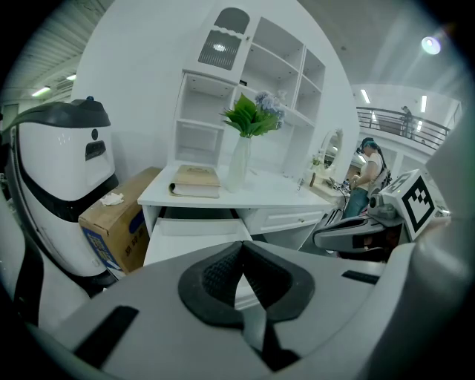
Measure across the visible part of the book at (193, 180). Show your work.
Real size: about 14.9 cm
Opposite edges: (173, 179), (218, 183)
Size in pixels = sqrt((218 - 173)^2 + (183 - 179)^2) = 45 px
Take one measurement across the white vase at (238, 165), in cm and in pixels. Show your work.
Real size: about 20.1 cm
Opposite edges: (233, 191), (244, 137)
Size in pixels = sqrt((244 - 233)^2 + (191 - 137)^2) = 55 px
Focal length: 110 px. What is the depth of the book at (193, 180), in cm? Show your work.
Distance from the camera = focal length * real size / size in pixels = 110 * 14.9 / 45 = 36.4 cm
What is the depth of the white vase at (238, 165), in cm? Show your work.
Distance from the camera = focal length * real size / size in pixels = 110 * 20.1 / 55 = 40.2 cm
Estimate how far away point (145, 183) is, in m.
0.476
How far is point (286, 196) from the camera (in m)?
0.554
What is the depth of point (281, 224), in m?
0.528
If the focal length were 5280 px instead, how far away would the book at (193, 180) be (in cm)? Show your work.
Distance from the camera = focal length * real size / size in pixels = 5280 * 14.9 / 45 = 1748.3 cm
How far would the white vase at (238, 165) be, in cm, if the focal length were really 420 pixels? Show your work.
Distance from the camera = focal length * real size / size in pixels = 420 * 20.1 / 55 = 153.5 cm
